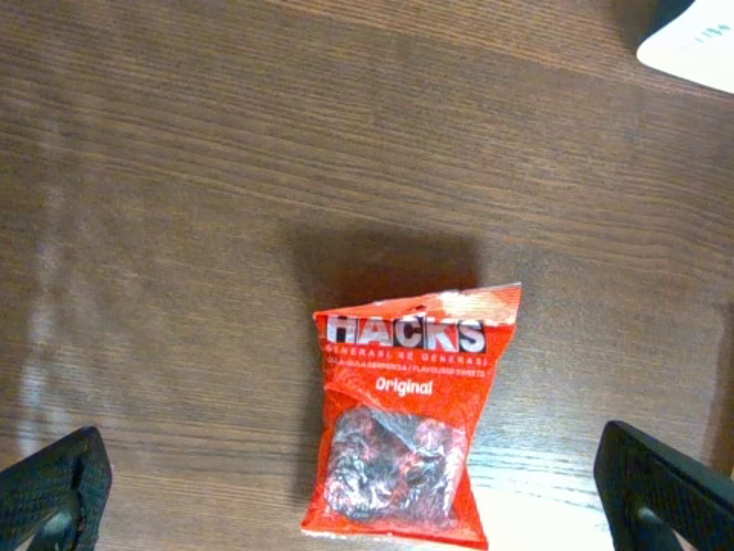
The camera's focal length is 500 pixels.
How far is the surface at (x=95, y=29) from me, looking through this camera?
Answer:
Roughly 26.2 centimetres from the viewpoint.
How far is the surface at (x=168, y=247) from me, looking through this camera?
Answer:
Roughly 28.2 centimetres from the viewpoint.
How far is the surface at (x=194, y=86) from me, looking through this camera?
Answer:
Roughly 27.1 centimetres from the viewpoint.
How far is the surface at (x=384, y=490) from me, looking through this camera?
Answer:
Roughly 28.1 centimetres from the viewpoint.
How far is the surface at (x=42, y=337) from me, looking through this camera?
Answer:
Roughly 28.1 centimetres from the viewpoint.
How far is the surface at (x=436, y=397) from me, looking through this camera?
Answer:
Roughly 27.4 centimetres from the viewpoint.
